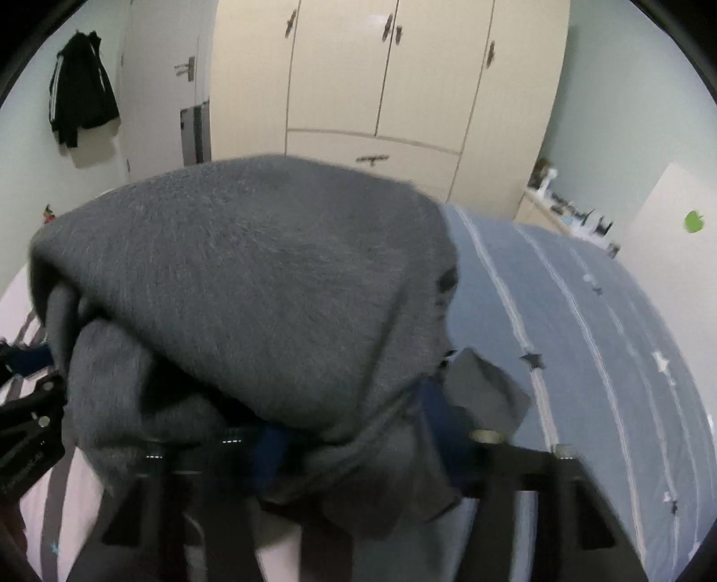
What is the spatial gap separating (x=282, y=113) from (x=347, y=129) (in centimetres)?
29.4

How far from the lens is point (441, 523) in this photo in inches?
6.84

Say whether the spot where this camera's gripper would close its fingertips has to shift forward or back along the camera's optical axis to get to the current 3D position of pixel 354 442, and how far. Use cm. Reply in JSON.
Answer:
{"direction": "back", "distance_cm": 4.8}

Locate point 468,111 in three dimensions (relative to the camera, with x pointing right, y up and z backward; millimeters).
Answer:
(468, 843, -875)

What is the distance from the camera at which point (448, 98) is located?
84.9cm

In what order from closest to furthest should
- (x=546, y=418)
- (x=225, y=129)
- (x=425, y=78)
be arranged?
(x=546, y=418), (x=425, y=78), (x=225, y=129)

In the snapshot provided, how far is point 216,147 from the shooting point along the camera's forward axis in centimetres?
101.0

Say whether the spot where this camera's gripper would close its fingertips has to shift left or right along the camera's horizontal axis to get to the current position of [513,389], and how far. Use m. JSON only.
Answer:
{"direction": "right", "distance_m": 0.176}

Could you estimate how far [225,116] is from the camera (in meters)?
0.911

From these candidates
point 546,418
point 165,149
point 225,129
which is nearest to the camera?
point 546,418

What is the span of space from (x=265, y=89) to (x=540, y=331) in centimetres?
127.3

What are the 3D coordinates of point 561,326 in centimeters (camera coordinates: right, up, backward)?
(33.0, -2.6, -36.1)

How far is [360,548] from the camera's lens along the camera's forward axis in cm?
15.1

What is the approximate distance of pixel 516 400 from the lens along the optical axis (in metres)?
0.261

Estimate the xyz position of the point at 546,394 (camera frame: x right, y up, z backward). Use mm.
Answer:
(236, -105, -275)

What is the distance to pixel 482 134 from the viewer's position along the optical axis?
93.9 centimetres

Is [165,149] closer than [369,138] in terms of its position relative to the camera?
No

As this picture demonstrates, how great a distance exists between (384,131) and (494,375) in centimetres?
109.5

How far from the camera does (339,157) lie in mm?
1082

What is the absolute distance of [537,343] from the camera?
1.085 ft

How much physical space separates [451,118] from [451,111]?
0.032 m

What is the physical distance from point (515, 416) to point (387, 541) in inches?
7.28

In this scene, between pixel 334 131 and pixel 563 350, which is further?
pixel 334 131

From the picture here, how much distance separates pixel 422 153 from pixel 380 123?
0.227 meters

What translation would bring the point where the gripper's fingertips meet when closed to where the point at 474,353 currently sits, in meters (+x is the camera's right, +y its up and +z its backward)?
(0.133, -0.014, -0.168)

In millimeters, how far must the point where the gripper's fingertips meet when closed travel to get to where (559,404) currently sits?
298
